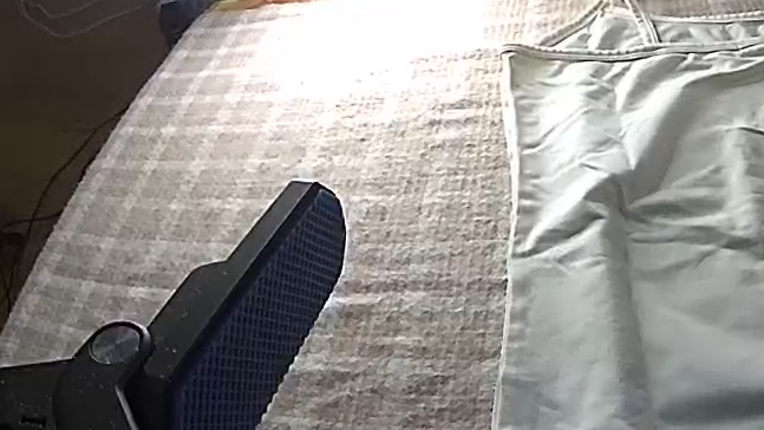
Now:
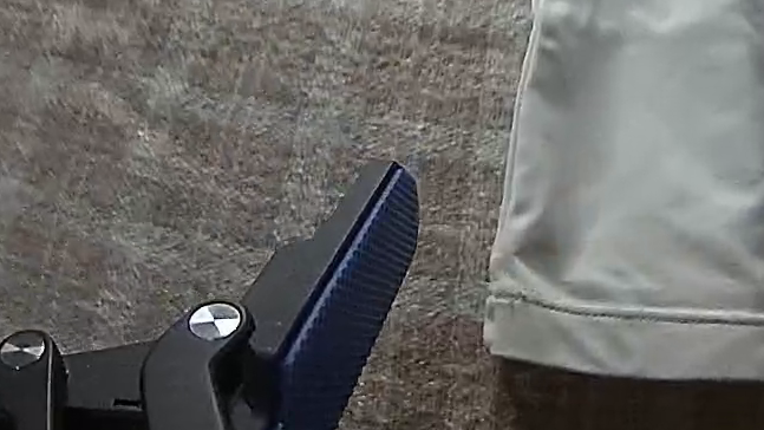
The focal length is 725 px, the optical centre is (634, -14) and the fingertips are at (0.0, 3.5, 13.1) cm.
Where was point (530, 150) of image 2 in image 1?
out of view
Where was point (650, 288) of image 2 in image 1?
out of view
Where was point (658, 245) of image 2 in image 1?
out of view
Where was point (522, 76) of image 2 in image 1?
out of view
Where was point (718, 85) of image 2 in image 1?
out of view
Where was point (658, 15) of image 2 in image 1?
[572, 426]
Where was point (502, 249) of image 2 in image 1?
out of view
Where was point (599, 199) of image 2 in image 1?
out of view
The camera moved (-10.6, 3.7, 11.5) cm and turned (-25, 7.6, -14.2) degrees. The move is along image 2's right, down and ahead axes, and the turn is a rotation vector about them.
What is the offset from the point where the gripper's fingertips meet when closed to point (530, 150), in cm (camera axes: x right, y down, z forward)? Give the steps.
Match in image 1: out of view, so can't triangulate
Depth ≈ 17.4 cm
Right of the camera = (x − centre x) × depth / focal length = (530 − 634) × 17.4 / 725 = -2.5 cm
Down from the camera = (y − centre y) × depth / focal length = (150 − (-14)) × 17.4 / 725 = 3.9 cm
From the fingertips = (right, down, depth) − fingertips = (-2.5, 3.9, 17.4) − (0.0, 3.5, 13.1) = (-2.5, 0.4, 4.3) cm
Would closing now pinch that exact spot? no
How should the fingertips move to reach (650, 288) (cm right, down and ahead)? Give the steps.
Match in image 1: out of view, so can't triangulate
Depth ≈ 16.0 cm
Right of the camera ≈ 0.4 cm
Down from the camera ≈ 7.1 cm
From the fingertips = (right, down, depth) − fingertips = (0.4, 7.1, 16.0) − (0.0, 3.5, 13.1) = (0.4, 3.6, 2.9) cm
Would closing now pinch that exact spot? no
